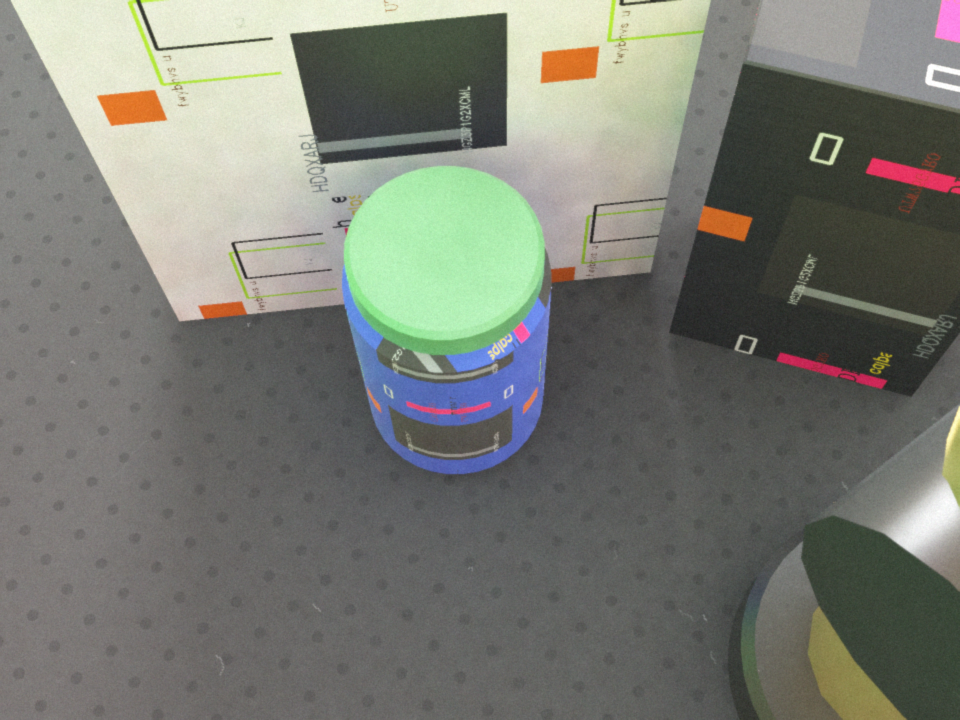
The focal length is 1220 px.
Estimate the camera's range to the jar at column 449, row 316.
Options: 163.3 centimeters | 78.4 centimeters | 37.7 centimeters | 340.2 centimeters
37.7 centimeters
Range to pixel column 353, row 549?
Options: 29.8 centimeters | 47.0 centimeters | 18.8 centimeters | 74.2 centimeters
47.0 centimeters
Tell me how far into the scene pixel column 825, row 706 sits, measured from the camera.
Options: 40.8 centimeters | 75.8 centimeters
40.8 centimeters
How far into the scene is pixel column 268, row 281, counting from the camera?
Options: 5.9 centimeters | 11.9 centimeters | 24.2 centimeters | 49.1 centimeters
49.1 centimeters
